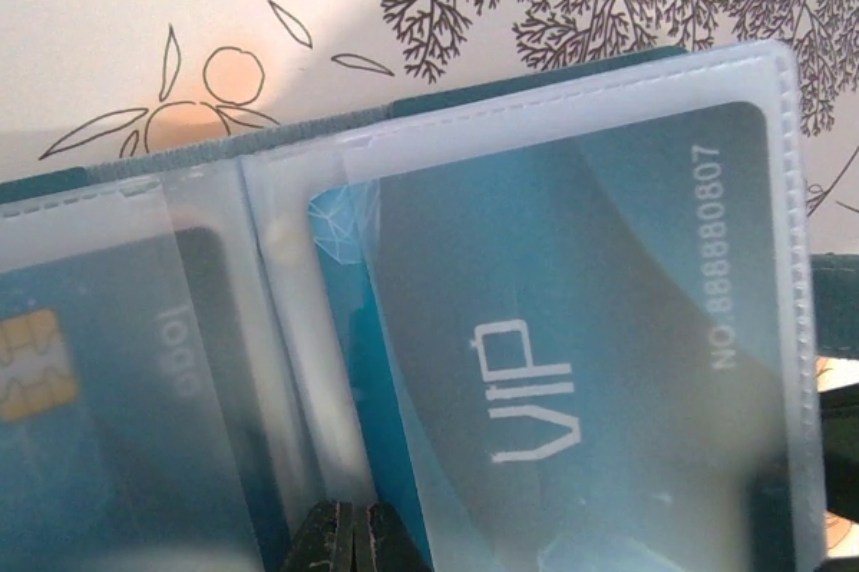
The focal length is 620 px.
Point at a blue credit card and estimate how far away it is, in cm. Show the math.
Location: (549, 273)
Endpoints: (371, 461), (782, 373)
Size in pixels = √((782 − 371)² + (461 − 373)²) = 420 px
Actual size ≈ 5.5 cm
Distance = focal length × actual size / size in pixels = 620 × 5.5 / 420 = 8.1 cm
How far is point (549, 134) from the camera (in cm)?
7.7
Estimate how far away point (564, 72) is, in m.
0.104
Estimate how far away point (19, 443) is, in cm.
6.9
